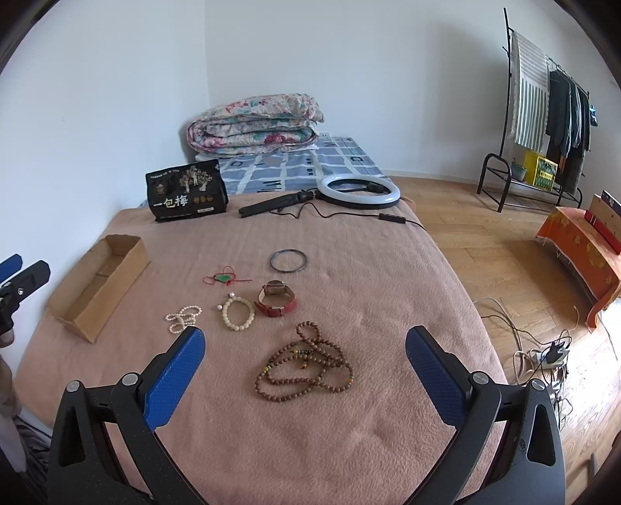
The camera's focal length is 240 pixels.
From the camera's viewpoint, the closer of the pink blanket at (x=388, y=279) and pixel (x=267, y=180) is the pink blanket at (x=388, y=279).
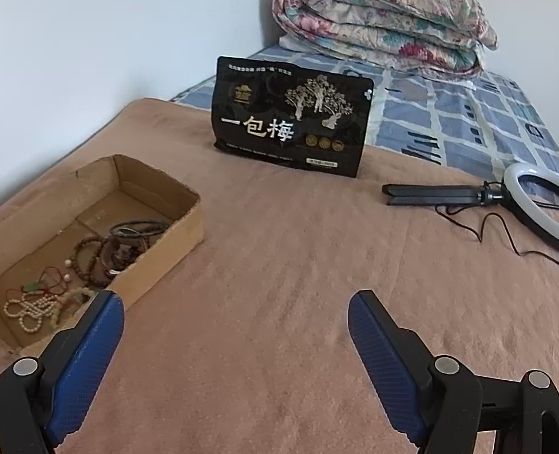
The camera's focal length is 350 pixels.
From the camera's viewpoint, the closer of pixel (x=309, y=421) and pixel (x=312, y=77) is pixel (x=309, y=421).
